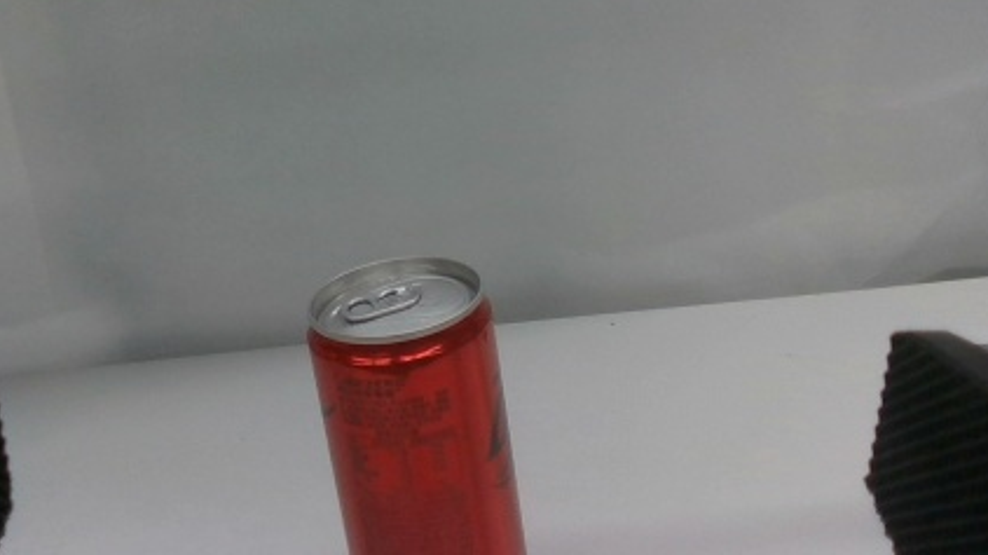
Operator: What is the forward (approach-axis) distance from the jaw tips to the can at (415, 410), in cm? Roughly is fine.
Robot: about 15cm
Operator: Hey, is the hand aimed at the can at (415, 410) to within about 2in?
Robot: no
